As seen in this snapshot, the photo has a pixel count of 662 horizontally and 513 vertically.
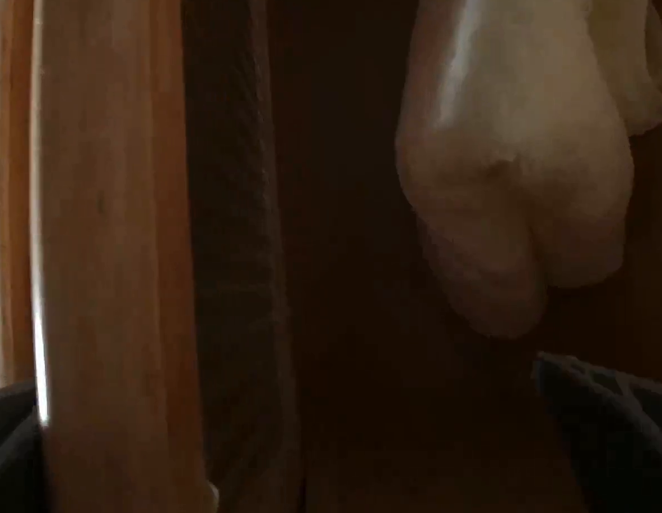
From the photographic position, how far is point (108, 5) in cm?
7.5

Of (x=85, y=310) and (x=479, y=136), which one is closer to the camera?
(x=85, y=310)

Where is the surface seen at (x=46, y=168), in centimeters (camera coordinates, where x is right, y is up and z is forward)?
(-4.0, 1.2, 7.4)

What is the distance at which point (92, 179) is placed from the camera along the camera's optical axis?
0.075 metres

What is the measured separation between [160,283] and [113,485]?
1.11 inches

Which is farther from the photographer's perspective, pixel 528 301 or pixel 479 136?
pixel 528 301

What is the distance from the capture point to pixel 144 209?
2.97 inches

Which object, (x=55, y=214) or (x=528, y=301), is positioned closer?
(x=55, y=214)

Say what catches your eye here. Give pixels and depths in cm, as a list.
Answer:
- door panel (112, 205): 7.5 cm

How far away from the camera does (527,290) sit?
0.216m

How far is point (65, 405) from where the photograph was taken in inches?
2.89

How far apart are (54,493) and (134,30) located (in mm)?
66

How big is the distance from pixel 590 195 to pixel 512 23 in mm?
56

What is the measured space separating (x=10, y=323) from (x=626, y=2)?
0.190 meters

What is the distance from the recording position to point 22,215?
0.112m

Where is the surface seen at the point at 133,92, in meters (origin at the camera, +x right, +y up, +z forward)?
(-0.028, 0.023, 0.075)

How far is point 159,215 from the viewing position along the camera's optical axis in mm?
77

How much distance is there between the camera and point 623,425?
0.259ft
